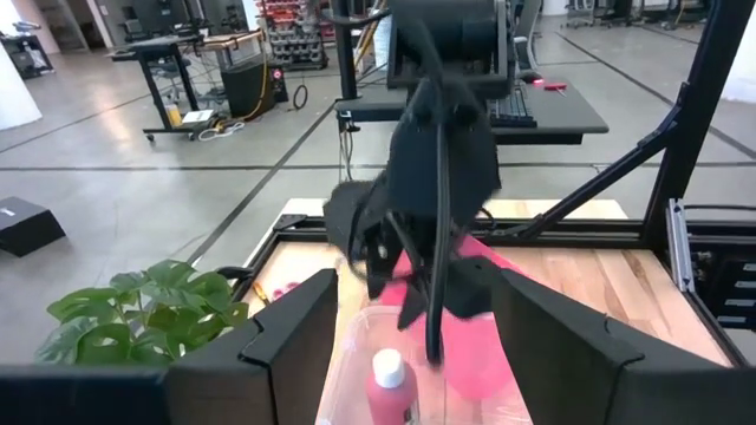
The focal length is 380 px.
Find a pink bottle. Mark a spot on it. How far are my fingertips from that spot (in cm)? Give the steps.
Where the fingertips would meet: pixel (417, 283), depth ≈ 11.0 cm
Pink bottle: pixel (392, 379), depth ≈ 33.7 cm
Ahead = object depth - fingertip depth = 33.7 - 11.0 = 22.7 cm
Right of the fingertips ≈ 0.0 cm
Down from the fingertips ≈ 12.5 cm
Distance = sqrt(ahead^2 + right^2 + down^2) = sqrt(22.7^2 + 0.0^2 + 12.5^2) = 25.9 cm
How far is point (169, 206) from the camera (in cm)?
290.1
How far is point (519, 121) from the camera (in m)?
1.084
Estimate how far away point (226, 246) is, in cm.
238.5
